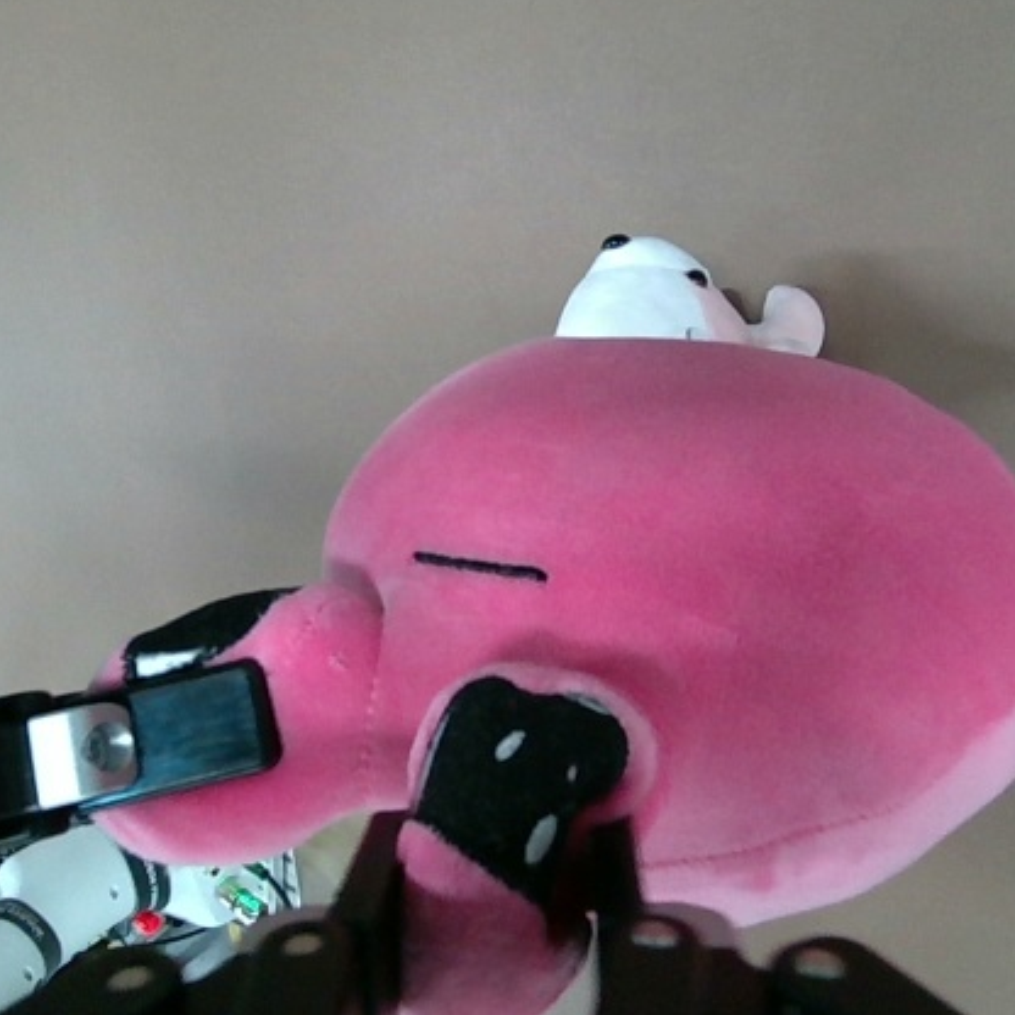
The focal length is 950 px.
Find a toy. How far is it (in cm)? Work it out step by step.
Position in the image: (720, 596)
Opposite edges: (379, 440), (779, 913)
Size in the image = √((779 - 379)² + (913 - 440)²) = 619 px
Physical size ≈ 12.0 cm
Depth = focal length × physical size / size in the image = 950 × 12.0 / 619 = 18.4 cm
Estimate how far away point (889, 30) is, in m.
0.476
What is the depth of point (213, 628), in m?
0.192
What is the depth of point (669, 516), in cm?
17.4
